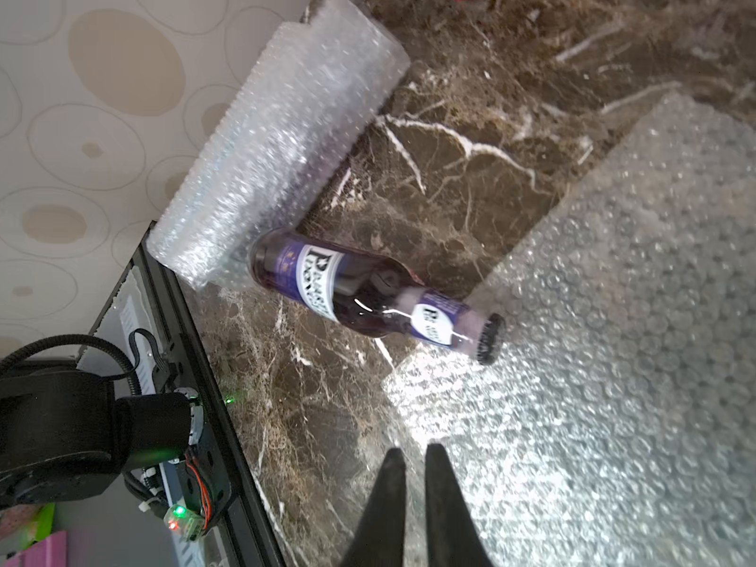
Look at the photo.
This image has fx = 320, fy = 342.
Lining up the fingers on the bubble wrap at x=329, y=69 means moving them 6.8 centimetres to the left and 11.5 centimetres up.
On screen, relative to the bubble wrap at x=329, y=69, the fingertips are lower.
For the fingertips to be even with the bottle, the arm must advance 10.6 centimetres.
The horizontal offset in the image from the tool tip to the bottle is 3.7 centimetres to the left.
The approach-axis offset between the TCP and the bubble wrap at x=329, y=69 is 22.5 centimetres.
